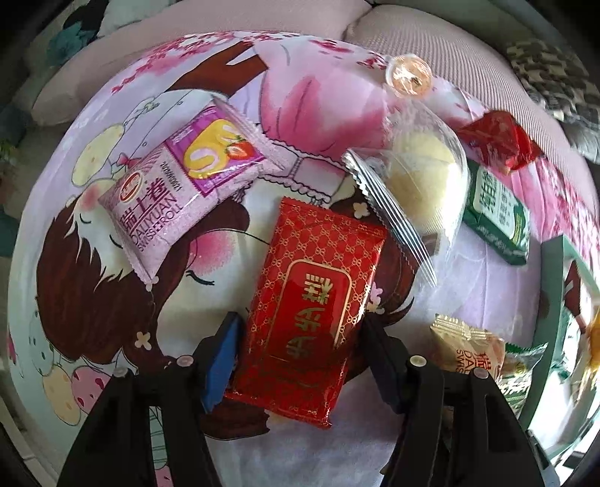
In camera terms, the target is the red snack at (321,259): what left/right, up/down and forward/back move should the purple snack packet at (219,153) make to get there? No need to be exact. right: 5 centimeters; down: 5 centimeters; forward: 1 centimeter
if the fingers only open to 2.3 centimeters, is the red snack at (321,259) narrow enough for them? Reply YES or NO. NO
